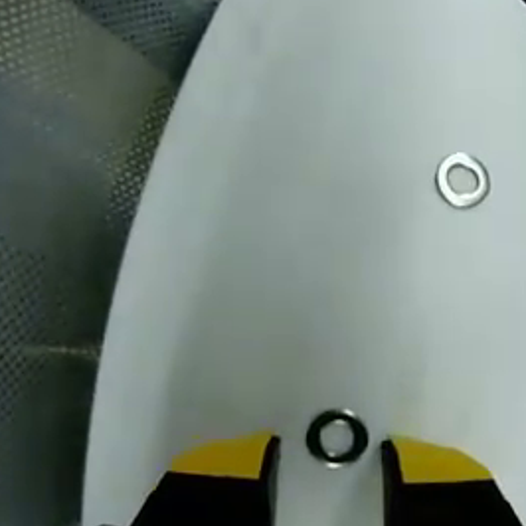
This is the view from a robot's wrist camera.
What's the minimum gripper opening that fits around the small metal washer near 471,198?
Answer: about 0.8 inches
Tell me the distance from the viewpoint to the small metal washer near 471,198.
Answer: about 5.3 inches
